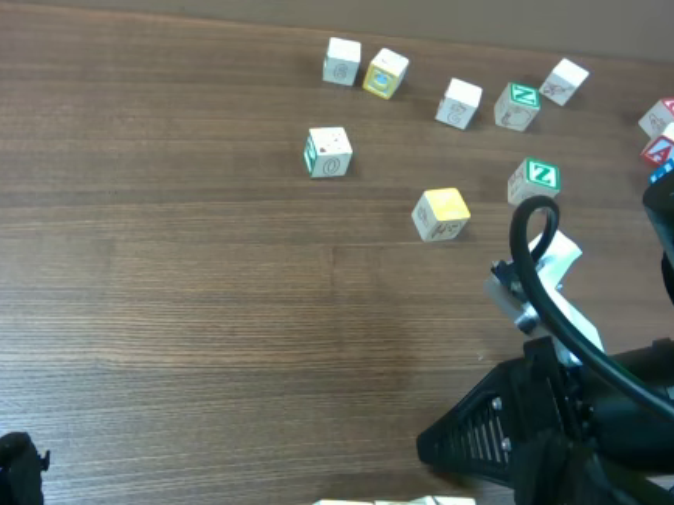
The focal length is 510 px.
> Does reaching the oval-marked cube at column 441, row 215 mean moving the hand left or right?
Right.
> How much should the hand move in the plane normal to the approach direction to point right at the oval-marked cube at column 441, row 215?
120 mm to the right; 53 mm down.
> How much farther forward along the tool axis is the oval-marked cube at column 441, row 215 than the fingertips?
302 mm.
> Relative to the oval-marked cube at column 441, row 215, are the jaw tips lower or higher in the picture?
Lower.
